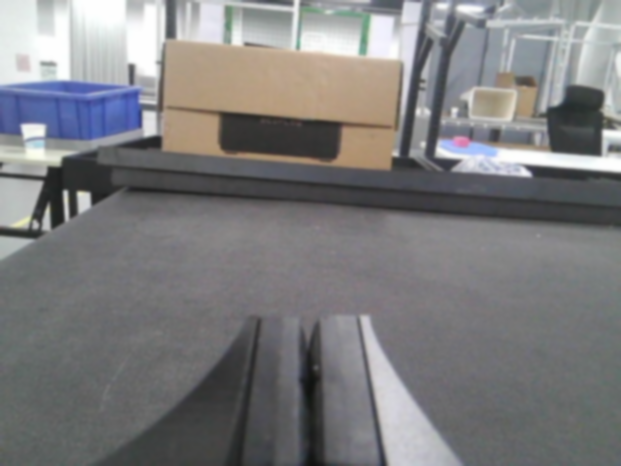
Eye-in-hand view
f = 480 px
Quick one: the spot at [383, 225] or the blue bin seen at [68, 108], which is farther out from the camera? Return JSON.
{"estimate": "blue bin seen at [68, 108]"}
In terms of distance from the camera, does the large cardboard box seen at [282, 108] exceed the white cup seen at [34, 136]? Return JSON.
{"estimate": false}
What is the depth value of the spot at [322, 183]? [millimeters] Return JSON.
{"estimate_mm": 931}
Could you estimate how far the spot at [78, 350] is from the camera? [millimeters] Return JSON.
{"estimate_mm": 412}
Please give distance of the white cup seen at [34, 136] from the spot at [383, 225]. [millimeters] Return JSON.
{"estimate_mm": 1093}
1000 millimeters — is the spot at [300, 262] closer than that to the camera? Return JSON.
{"estimate": true}
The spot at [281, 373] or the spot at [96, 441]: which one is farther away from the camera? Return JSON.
{"estimate": "spot at [96, 441]"}
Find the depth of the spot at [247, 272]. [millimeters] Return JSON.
{"estimate_mm": 594}
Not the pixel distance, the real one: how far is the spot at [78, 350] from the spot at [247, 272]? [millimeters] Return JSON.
{"estimate_mm": 224}
